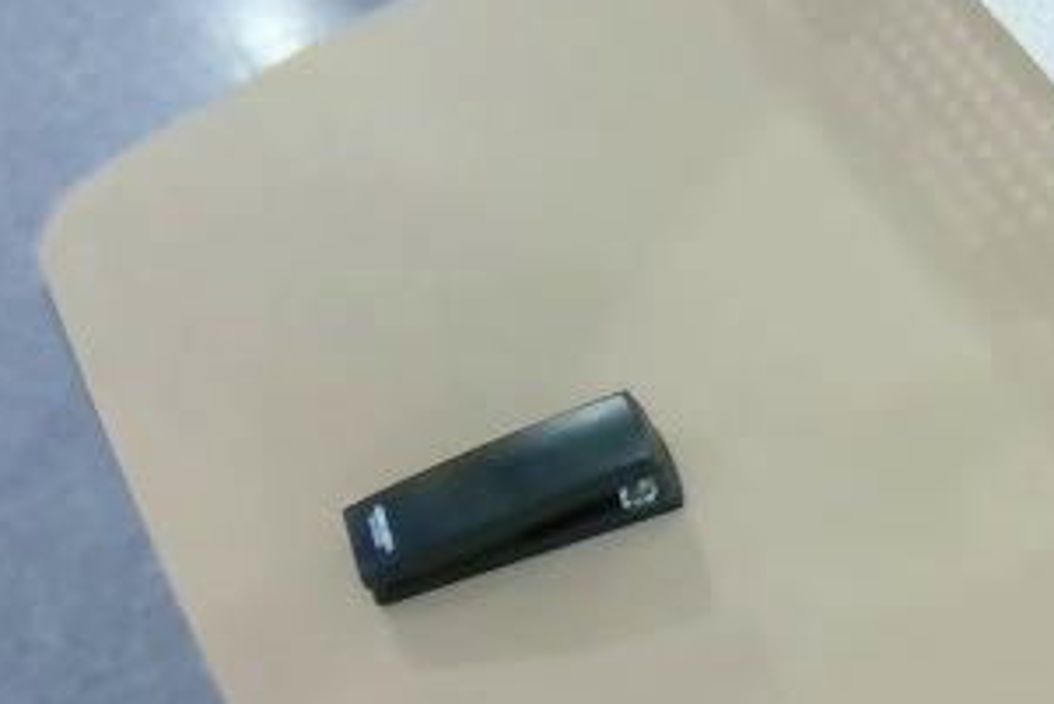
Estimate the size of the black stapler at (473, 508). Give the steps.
Physical span ≈ 11.4 cm
Endpoints: (354, 548), (663, 445)
Span in pixels = √((663 - 354)² + (548 - 445)²) = 326 px
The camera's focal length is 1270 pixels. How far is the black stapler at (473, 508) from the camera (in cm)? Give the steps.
Distance = focal length × physical span / span in pixels = 1270 × 11.4 / 326 = 44.4 cm
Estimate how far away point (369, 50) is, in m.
0.543
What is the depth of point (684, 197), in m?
0.512
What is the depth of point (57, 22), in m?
1.724
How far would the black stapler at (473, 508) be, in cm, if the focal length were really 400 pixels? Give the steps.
Distance = focal length × physical span / span in pixels = 400 × 11.4 / 326 = 14.0 cm
